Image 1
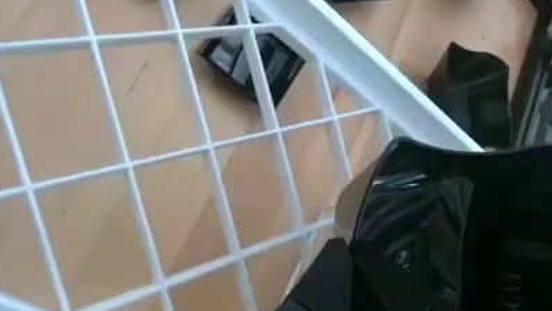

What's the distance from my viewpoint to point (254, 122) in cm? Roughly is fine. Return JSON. {"estimate_cm": 32}
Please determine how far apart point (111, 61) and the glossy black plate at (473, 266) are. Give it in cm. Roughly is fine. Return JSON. {"estimate_cm": 23}
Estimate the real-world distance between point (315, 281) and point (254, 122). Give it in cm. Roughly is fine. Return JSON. {"estimate_cm": 25}
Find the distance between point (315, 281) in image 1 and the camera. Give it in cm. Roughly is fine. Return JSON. {"estimate_cm": 8}
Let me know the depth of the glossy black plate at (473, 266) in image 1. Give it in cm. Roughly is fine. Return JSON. {"estimate_cm": 13}
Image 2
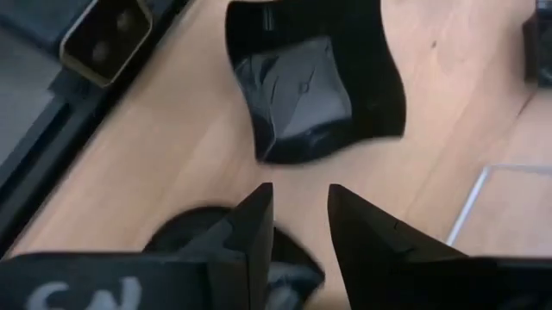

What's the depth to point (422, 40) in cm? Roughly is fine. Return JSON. {"estimate_cm": 19}
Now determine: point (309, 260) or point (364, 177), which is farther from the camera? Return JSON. {"estimate": "point (364, 177)"}
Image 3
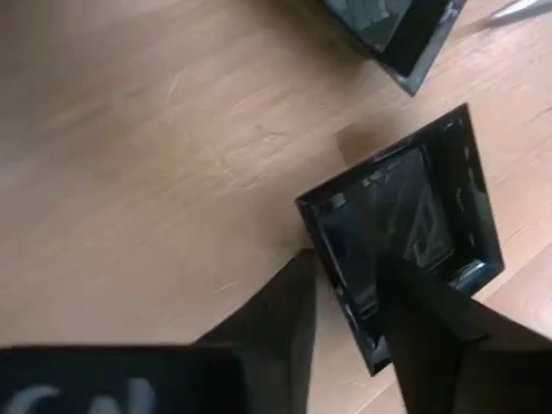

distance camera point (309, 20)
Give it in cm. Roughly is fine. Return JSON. {"estimate_cm": 10}
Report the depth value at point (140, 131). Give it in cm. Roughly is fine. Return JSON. {"estimate_cm": 9}
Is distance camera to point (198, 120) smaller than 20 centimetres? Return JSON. {"estimate": true}
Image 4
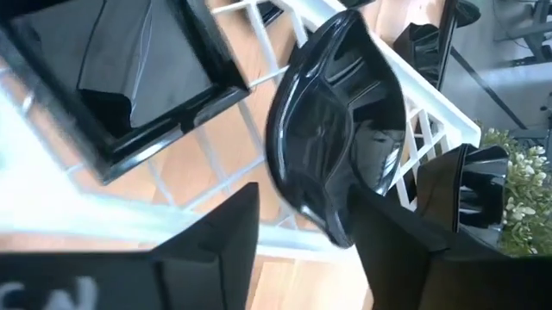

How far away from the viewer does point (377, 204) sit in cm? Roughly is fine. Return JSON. {"estimate_cm": 8}
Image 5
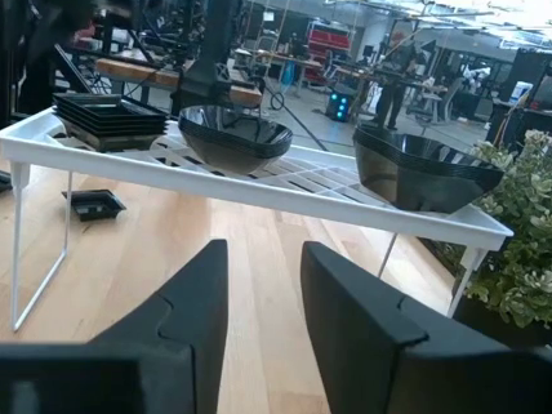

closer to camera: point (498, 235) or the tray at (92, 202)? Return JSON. {"estimate": "point (498, 235)"}
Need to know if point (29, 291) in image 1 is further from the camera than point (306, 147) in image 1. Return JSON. {"estimate": false}
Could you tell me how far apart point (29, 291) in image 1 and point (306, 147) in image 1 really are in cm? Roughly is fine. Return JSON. {"estimate_cm": 20}
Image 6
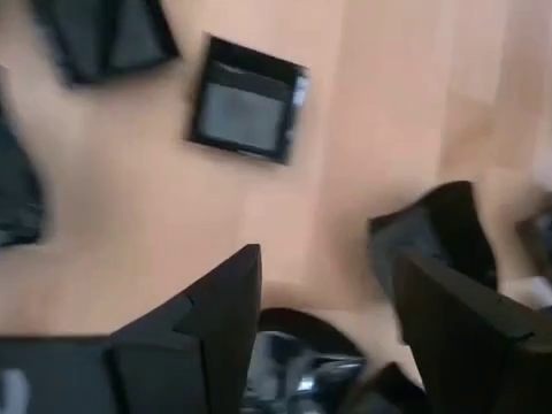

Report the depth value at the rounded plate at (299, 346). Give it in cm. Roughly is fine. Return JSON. {"estimate_cm": 21}
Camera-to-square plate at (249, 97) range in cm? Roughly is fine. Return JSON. {"estimate_cm": 21}
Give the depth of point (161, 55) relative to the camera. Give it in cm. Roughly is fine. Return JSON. {"estimate_cm": 20}
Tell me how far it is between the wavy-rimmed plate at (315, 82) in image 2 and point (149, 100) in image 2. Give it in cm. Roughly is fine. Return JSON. {"estimate_cm": 10}
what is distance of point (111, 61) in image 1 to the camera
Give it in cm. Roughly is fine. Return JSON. {"estimate_cm": 27}
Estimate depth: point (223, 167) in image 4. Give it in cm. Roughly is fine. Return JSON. {"estimate_cm": 27}
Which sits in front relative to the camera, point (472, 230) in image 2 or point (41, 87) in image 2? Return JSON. {"estimate": "point (41, 87) in image 2"}
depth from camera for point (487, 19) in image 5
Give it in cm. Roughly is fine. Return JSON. {"estimate_cm": 414}
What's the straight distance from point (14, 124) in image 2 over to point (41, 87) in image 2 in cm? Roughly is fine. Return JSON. {"estimate_cm": 2}
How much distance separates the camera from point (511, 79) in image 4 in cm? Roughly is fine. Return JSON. {"estimate_cm": 293}
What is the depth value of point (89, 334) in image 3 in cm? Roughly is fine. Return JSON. {"estimate_cm": 9}
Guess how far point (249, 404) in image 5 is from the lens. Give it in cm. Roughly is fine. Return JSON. {"estimate_cm": 30}
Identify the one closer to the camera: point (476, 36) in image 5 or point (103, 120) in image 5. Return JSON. {"estimate": "point (103, 120) in image 5"}
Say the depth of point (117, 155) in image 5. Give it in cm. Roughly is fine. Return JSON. {"estimate_cm": 27}
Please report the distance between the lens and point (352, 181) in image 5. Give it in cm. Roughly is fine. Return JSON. {"estimate_cm": 34}
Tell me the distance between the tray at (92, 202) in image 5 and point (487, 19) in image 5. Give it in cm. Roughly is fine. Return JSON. {"estimate_cm": 460}
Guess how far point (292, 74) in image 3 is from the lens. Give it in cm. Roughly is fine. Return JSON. {"estimate_cm": 10}
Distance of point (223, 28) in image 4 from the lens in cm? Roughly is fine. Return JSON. {"estimate_cm": 26}
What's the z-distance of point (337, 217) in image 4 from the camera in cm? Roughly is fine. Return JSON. {"estimate_cm": 12}
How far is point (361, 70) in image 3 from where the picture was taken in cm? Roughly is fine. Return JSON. {"estimate_cm": 11}
